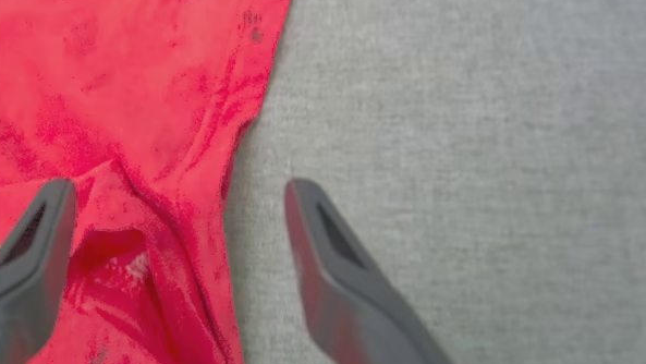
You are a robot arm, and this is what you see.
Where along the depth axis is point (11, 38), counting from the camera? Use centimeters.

approx. 19cm

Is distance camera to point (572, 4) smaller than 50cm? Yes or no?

yes

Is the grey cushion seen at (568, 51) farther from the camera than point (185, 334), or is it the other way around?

the grey cushion seen at (568, 51)

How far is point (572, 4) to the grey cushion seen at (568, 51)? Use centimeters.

approx. 2cm

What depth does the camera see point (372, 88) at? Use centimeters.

approx. 19cm

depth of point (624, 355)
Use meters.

approx. 0.17m

